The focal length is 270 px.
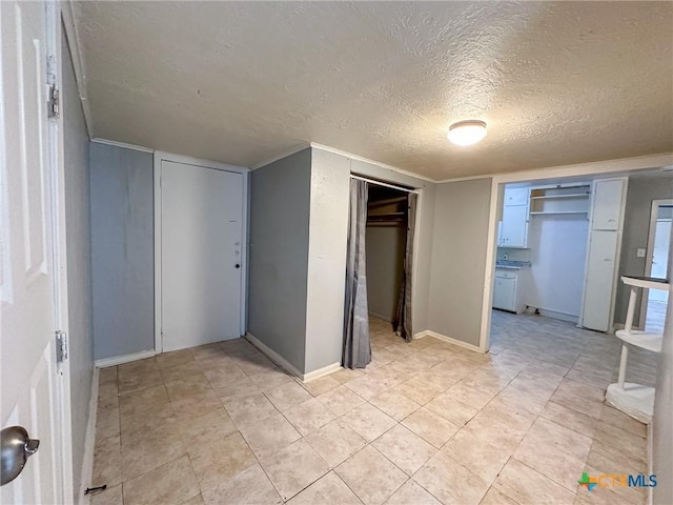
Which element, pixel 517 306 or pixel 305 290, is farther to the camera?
pixel 517 306

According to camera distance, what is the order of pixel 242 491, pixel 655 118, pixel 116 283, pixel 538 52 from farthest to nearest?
pixel 116 283, pixel 655 118, pixel 242 491, pixel 538 52

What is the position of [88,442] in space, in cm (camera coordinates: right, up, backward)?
(-154, -118, -165)

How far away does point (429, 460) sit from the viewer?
1669 millimetres

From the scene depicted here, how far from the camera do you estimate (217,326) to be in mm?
3324

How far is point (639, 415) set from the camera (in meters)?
2.09

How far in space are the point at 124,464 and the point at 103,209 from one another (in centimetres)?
216

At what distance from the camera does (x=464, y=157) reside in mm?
2607

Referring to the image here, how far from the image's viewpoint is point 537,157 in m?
2.52

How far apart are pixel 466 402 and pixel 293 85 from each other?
2.70 metres

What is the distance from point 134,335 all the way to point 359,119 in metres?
3.01

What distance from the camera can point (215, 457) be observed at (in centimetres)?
163

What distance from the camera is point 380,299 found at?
446cm

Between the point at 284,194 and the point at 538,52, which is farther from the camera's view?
the point at 284,194

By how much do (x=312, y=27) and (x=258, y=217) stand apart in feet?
7.79

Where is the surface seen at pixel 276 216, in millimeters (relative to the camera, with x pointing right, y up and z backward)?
(-656, 394, -2883)

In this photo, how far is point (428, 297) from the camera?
3820 millimetres

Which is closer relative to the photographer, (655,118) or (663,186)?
(655,118)

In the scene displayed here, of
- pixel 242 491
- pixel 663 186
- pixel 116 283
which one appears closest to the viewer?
pixel 242 491

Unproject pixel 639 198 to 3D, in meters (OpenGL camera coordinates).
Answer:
(4.70, 0.84, -4.11)

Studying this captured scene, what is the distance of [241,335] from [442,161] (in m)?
3.22

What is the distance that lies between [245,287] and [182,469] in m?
2.14

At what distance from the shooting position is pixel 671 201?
385cm
